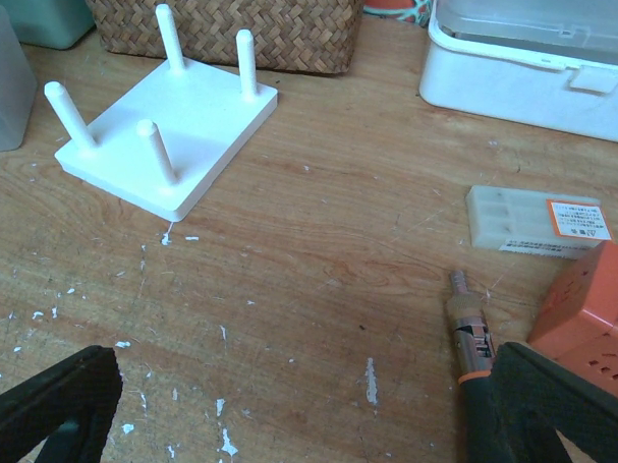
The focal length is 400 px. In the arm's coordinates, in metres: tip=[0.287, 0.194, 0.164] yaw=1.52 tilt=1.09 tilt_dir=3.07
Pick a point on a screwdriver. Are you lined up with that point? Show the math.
Screwdriver: pixel (489, 450)
Where the gripper would land if lowered vertically: (295, 445)
Offset right in the image ~ 0.098 m
Offset up in the image ~ -0.003 m
Image right, in the arm's axes = (cos(yaw), sin(yaw)) = (cos(1.52), sin(1.52)) = (0.051, 0.999)
Image up, in the arm's axes = (-sin(yaw), cos(yaw)) = (-0.999, 0.051)
Move = offset right * image right + offset up * image up = 0.098 * (0.051, 0.999) + (-0.003) * (-0.999, 0.051) = (0.008, 0.098) m
Target = tip + move = (0.287, 0.194) + (0.008, 0.098) = (0.295, 0.292) m
Distance to move = sqrt(0.008**2 + 0.098**2) = 0.098 m
Lined up (within 0.02 m)? 0.098 >= 0.02, so no
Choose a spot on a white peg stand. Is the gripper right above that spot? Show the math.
White peg stand: pixel (156, 150)
Where the gripper would land if lowered vertically: (295, 445)
Offset right in the image ~ -0.098 m
Offset up in the image ~ 0.166 m
Image right, in the arm's axes = (cos(yaw), sin(yaw)) = (cos(1.52), sin(1.52)) = (0.051, 0.999)
Image up, in the arm's axes = (-sin(yaw), cos(yaw)) = (-0.999, 0.051)
Move = offset right * image right + offset up * image up = -0.098 * (0.051, 0.999) + 0.166 * (-0.999, 0.051) = (-0.171, -0.089) m
Target = tip + move = (0.287, 0.194) + (-0.171, -0.089) = (0.116, 0.105) m
Distance to move = sqrt((-0.171)**2 + (-0.089)**2) = 0.193 m
Lined up (within 0.02 m)? 0.193 >= 0.02, so no
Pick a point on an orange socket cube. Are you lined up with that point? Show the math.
Orange socket cube: pixel (581, 330)
Where the gripper would land if lowered vertically: (295, 445)
Offset right in the image ~ 0.154 m
Offset up in the image ~ 0.052 m
Image right, in the arm's axes = (cos(yaw), sin(yaw)) = (cos(1.52), sin(1.52)) = (0.051, 0.999)
Image up, in the arm's axes = (-sin(yaw), cos(yaw)) = (-0.999, 0.051)
Move = offset right * image right + offset up * image up = 0.154 * (0.051, 0.999) + 0.052 * (-0.999, 0.051) = (-0.044, 0.156) m
Target = tip + move = (0.287, 0.194) + (-0.044, 0.156) = (0.243, 0.350) m
Distance to move = sqrt((-0.044)**2 + 0.156**2) = 0.162 m
Lined up (within 0.02 m)? 0.162 >= 0.02, so no
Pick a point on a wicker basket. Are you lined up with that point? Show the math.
Wicker basket: pixel (302, 25)
Where the gripper would land if lowered vertically: (295, 445)
Offset right in the image ~ -0.001 m
Offset up in the image ~ 0.320 m
Image right, in the arm's axes = (cos(yaw), sin(yaw)) = (cos(1.52), sin(1.52)) = (0.051, 0.999)
Image up, in the arm's axes = (-sin(yaw), cos(yaw)) = (-0.999, 0.051)
Move = offset right * image right + offset up * image up = -0.001 * (0.051, 0.999) + 0.320 * (-0.999, 0.051) = (-0.320, 0.015) m
Target = tip + move = (0.287, 0.194) + (-0.320, 0.015) = (-0.033, 0.209) m
Distance to move = sqrt((-0.320)**2 + 0.015**2) = 0.320 m
Lined up (within 0.02 m)? 0.320 >= 0.02, so no
